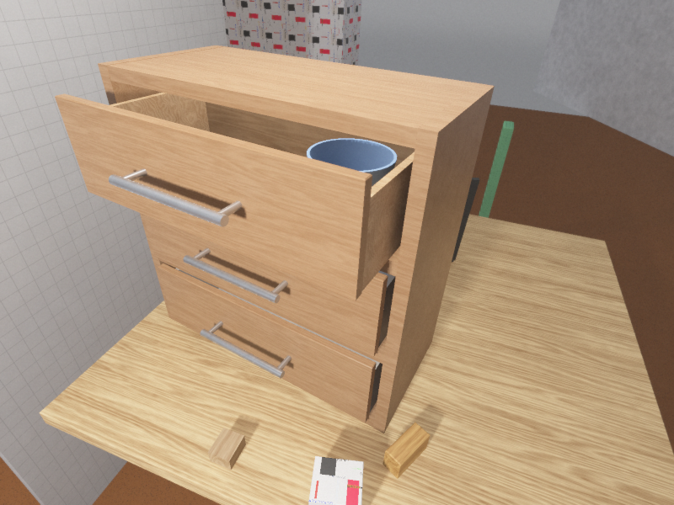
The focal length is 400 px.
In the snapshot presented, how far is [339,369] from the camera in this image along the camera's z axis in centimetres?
53.7

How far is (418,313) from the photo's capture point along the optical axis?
511 mm

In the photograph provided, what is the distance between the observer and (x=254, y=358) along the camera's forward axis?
57.6 centimetres

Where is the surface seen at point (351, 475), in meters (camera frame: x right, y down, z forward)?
(0.018, 0.267, 0.481)

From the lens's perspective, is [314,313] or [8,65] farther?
[8,65]

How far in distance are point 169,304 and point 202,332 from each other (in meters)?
0.125

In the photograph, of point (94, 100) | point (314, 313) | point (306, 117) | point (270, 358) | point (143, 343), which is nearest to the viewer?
point (306, 117)

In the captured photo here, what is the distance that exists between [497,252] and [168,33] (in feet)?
3.021

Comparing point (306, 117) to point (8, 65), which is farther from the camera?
point (8, 65)

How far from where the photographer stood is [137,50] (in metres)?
0.851

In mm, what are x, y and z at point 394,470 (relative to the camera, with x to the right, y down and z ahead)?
(75, 284, 522)

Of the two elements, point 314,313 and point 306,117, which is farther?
point 314,313

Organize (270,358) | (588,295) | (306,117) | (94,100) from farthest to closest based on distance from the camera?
(588,295)
(94,100)
(270,358)
(306,117)

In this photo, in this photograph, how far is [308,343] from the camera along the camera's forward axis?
0.544m

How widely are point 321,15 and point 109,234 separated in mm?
2018

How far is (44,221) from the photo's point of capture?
74.6 centimetres

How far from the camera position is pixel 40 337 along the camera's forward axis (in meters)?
0.792

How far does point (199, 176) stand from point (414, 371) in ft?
1.473

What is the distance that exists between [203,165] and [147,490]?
1.065 metres

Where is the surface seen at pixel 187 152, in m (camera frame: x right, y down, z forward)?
(-0.141, -0.094, 0.381)

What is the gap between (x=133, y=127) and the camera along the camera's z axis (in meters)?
0.404

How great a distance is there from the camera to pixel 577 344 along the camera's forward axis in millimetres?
732

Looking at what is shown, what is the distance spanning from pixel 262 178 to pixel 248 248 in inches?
3.45
